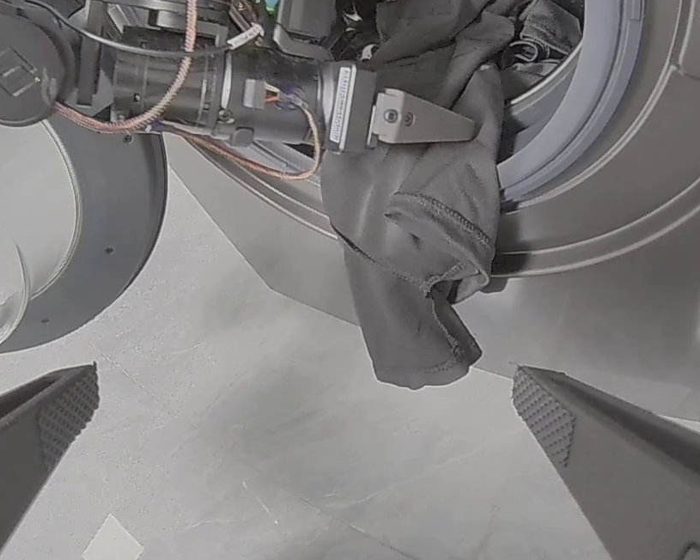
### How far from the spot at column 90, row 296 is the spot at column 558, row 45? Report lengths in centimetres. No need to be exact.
I'd say 51 cm.

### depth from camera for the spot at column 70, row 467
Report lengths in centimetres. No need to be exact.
About 66 cm from the camera.

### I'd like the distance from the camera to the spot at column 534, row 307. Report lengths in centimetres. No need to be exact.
Looks like 36 cm.

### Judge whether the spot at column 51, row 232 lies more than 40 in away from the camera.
no

